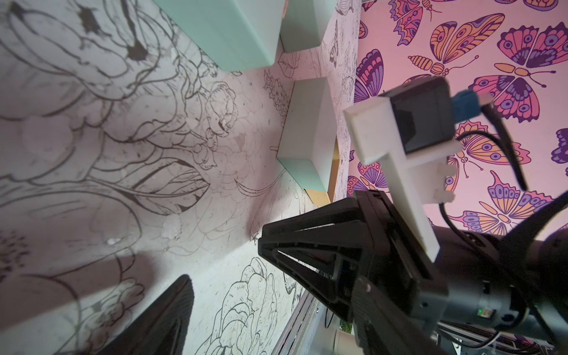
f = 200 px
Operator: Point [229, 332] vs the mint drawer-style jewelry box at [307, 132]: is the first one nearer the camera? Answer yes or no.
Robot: yes
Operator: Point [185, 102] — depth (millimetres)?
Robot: 105 millimetres
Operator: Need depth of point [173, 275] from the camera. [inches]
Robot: 4.2 inches
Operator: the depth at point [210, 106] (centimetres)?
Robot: 12.0 centimetres
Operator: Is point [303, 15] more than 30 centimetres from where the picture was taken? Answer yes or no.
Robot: no
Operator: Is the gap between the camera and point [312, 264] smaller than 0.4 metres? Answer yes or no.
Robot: yes
